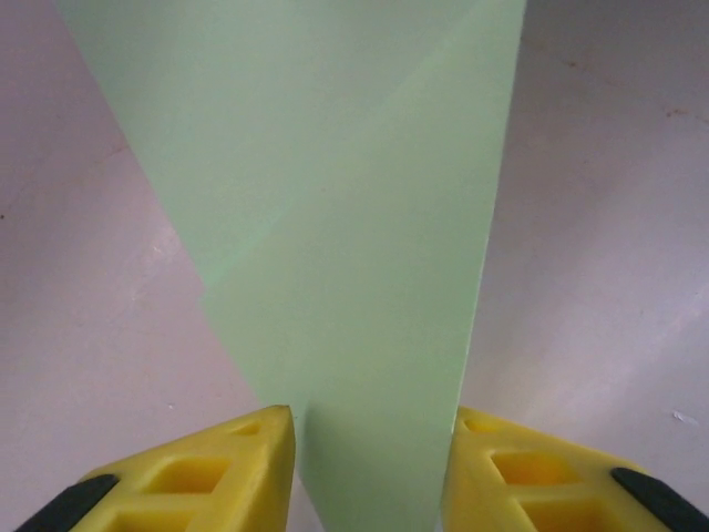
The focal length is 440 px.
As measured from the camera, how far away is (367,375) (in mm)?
108

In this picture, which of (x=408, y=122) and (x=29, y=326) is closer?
(x=408, y=122)

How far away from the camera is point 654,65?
9.8 cm

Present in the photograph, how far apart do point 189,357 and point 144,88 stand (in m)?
0.077

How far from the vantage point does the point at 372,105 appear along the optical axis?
108mm

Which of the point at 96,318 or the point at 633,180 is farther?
the point at 96,318

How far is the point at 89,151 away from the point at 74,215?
20 mm

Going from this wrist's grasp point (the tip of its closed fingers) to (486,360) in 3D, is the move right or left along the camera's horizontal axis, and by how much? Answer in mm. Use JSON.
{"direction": "right", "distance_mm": 30}

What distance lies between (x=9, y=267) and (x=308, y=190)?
0.099m

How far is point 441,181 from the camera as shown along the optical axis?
10.5cm

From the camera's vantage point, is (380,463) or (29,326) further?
(29,326)

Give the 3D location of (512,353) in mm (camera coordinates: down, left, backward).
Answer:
(21, -38, -105)

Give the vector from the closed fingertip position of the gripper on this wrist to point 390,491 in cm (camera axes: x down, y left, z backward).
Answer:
(2.1, -0.7, -1.3)

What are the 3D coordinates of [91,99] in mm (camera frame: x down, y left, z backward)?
(-49, 78, -127)

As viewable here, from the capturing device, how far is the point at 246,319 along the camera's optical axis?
0.116 meters

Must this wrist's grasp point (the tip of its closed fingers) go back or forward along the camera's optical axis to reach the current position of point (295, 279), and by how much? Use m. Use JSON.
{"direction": "forward", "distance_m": 0.019}

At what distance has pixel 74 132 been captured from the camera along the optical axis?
0.128m

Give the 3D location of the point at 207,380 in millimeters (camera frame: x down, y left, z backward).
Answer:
(32, 41, -120)

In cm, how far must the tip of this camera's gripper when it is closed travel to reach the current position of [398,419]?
1.6

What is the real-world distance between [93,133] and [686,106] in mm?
155

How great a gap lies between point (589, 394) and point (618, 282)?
0.027m

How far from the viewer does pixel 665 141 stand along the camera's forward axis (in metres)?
0.098

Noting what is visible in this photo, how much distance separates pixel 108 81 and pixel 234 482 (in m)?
0.119

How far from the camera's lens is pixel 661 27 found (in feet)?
0.321

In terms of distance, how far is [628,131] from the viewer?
0.326 ft
